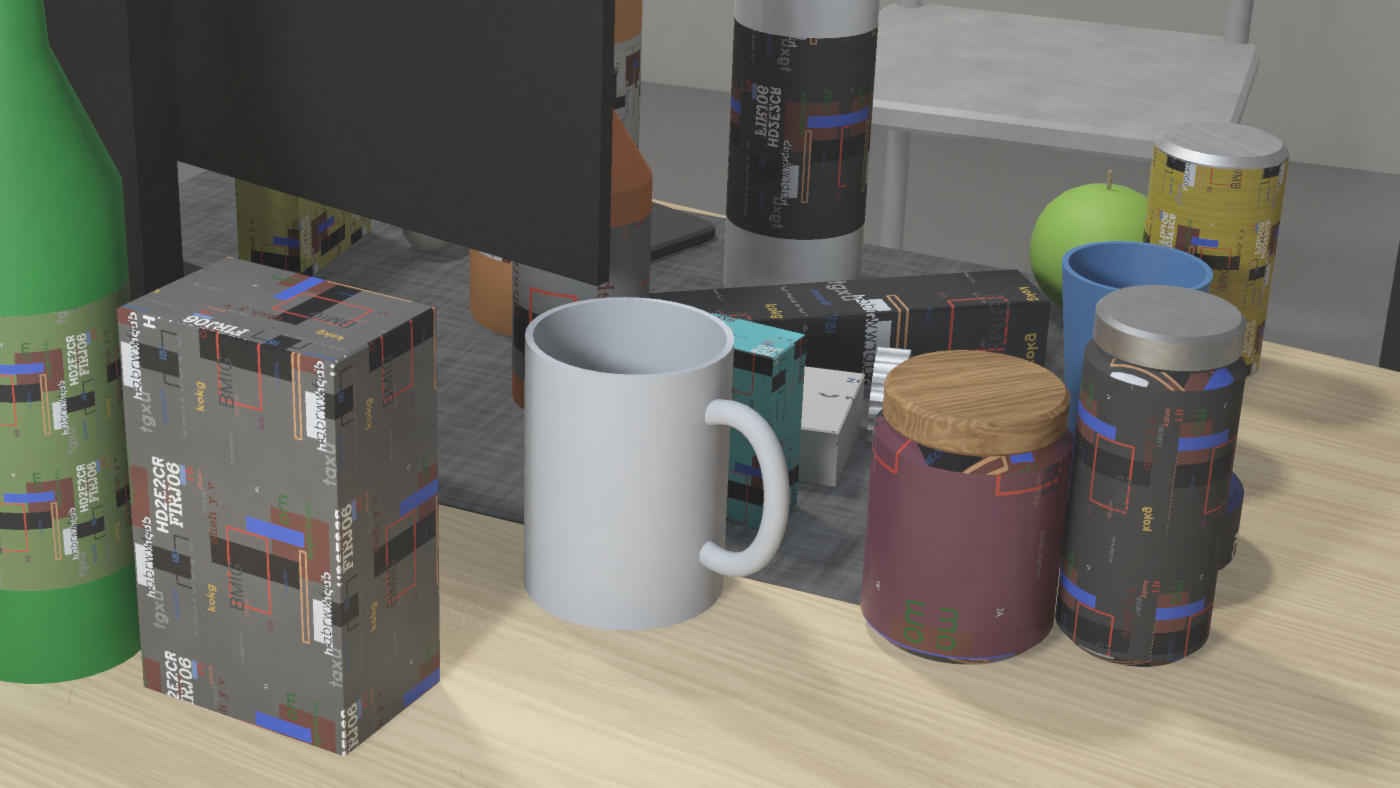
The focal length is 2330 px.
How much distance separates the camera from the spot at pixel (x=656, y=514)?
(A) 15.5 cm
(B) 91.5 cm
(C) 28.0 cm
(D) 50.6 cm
(B) 91.5 cm
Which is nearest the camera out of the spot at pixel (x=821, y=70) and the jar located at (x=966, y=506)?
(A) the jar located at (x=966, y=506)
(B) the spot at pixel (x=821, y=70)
(A) the jar located at (x=966, y=506)
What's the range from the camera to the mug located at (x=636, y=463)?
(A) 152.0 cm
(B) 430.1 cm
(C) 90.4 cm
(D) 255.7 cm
(C) 90.4 cm
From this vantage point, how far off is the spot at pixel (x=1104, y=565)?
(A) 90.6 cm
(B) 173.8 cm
(A) 90.6 cm
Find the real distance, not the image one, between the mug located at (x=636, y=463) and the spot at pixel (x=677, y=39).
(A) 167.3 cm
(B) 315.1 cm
(B) 315.1 cm
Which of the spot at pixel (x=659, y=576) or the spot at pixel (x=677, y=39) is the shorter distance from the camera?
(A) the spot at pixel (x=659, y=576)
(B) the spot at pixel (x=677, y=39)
(A) the spot at pixel (x=659, y=576)
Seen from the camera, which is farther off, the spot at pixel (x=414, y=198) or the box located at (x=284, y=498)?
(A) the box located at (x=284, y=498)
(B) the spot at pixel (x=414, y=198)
(B) the spot at pixel (x=414, y=198)
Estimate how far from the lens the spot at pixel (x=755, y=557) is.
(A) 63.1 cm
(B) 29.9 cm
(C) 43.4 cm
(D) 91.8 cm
(D) 91.8 cm
